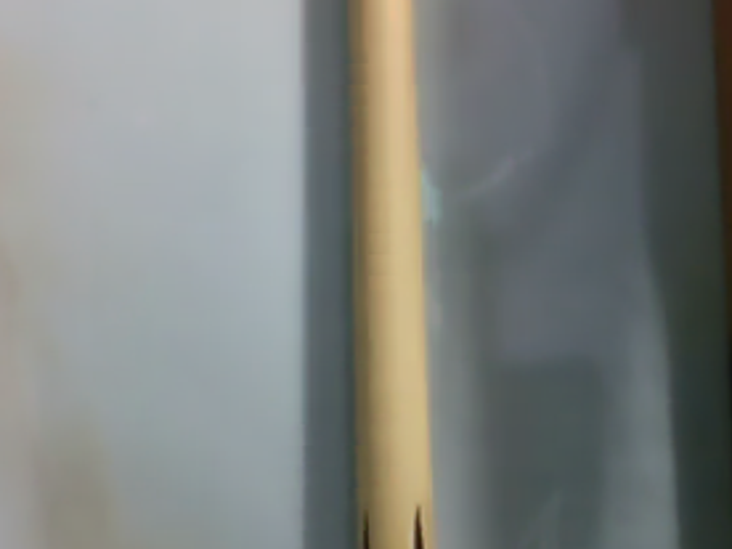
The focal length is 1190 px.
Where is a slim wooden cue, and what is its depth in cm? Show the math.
Position in the image: (396, 460)
Opposite edges: (356, 292), (422, 290)
Apparent span = √((422 - 356)² + (292 - 290)²) = 66 px
Actual span ≈ 1.3 cm
Depth = focal length · actual span / apparent span = 1190 · 1.3 / 66 = 23.4 cm
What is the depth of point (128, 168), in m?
0.252
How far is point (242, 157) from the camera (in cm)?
25.3
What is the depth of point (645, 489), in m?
0.264
